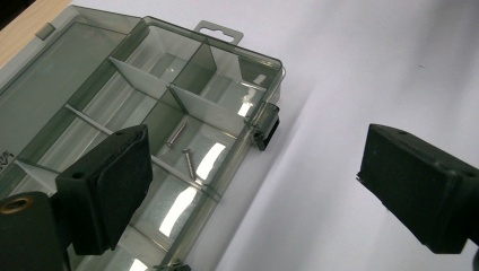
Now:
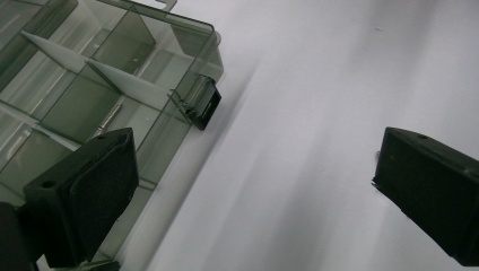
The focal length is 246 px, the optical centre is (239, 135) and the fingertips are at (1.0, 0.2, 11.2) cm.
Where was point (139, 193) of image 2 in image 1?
[207, 203]
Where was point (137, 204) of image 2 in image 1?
[204, 215]
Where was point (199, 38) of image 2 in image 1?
[263, 70]
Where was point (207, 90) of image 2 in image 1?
[273, 117]
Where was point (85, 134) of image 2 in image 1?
[155, 149]
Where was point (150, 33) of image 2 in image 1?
[214, 61]
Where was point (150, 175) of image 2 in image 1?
[218, 188]
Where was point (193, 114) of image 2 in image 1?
[261, 137]
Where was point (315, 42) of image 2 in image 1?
[364, 75]
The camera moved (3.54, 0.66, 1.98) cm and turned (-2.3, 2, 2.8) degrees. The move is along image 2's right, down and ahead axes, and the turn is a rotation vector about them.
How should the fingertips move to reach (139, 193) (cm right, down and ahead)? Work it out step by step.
In image 1: (207, 203)
Lens distortion: small
With the camera's turn undone = (207, 203) rotated by (2.3, -2, -2.8) degrees = (202, 194)
Parallax in x = 202 - 139 = 63 px
Pixels from centre = 202 - 239 = -37 px
Depth = (focal length * move right - pixels from centre * move ahead) / parallax = (246 * 3.54 - (-37) * 1.98) / 63 = (870.84 - (-73.26)) / 63 = 944.1 / 63 = 15.0 cm
Right of the camera = (x - centre x) * depth / focal length = (139 - 239) * 15.0 / 246 = -6.1 cm
Down from the camera = (y - centre y) * depth / focal length = (193 - 135) * 15.0 / 246 = 3.5 cm
From the fingertips = (right, down, depth) - fingertips = (-6.1, 3.5, 15.0) - (1.0, 0.2, 11.2) = (-7.1, 3.3, 3.8) cm
Between the fingers? no
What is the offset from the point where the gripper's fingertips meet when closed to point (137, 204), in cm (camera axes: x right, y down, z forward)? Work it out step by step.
In image 1: (204, 215)
Lens distortion: small
With the camera's turn undone = (204, 215) rotated by (2.3, -2, -2.8) degrees = (199, 206)
Parallax in x = 199 - 137 = 62 px
Pixels from centre = 199 - 239 = -40 px
Depth = (focal length * move right - pixels from centre * move ahead) / parallax = (246 * 3.54 - (-40) * 1.98) / 62 = (870.84 - (-79.2)) / 62 = 950.04 / 62 = 15.3 cm
Right of the camera = (x - centre x) * depth / focal length = (137 - 239) * 15.3 / 246 = -6.3 cm
Down from the camera = (y - centre y) * depth / focal length = (204 - 135) * 15.3 / 246 = 4.3 cm
From the fingertips = (right, down, depth) - fingertips = (-6.3, 4.3, 15.3) - (1.0, 0.2, 11.2) = (-7.3, 4.1, 4.1) cm
Between the fingers? no
